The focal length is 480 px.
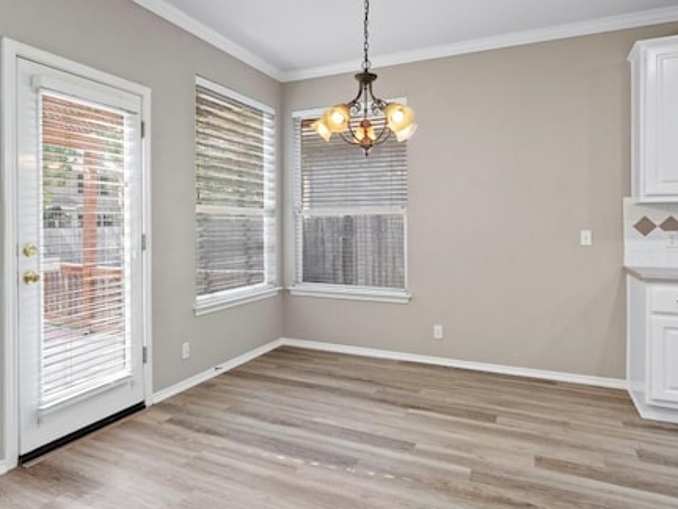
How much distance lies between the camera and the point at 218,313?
161 inches

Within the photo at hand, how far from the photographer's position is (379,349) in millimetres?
4703

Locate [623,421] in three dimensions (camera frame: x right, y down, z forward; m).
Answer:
(1.85, 1.09, 3.27)

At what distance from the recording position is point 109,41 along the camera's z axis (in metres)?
2.95

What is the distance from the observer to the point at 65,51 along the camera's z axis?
2.67 meters

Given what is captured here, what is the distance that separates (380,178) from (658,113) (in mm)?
2190

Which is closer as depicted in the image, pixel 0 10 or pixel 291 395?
pixel 0 10

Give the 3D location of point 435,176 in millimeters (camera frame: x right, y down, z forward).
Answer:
(871, -711, 4395)

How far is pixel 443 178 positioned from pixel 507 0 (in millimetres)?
1487

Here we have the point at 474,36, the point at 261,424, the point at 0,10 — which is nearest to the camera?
the point at 0,10

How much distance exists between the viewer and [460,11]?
141 inches

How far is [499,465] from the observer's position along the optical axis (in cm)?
266

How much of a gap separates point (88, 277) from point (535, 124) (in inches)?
141

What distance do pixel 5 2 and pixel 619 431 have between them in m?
4.27

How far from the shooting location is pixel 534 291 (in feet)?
13.5

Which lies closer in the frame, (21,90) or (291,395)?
(21,90)

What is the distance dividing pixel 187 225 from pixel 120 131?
2.92 ft

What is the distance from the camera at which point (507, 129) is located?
4126mm

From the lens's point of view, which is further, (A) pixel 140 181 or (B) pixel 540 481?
(A) pixel 140 181

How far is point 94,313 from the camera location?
9.62 feet

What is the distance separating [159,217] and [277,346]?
2.09 metres

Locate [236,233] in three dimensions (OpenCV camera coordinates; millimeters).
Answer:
(-949, -198, 4374)

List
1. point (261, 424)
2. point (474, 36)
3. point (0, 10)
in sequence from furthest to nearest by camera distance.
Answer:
point (474, 36)
point (261, 424)
point (0, 10)
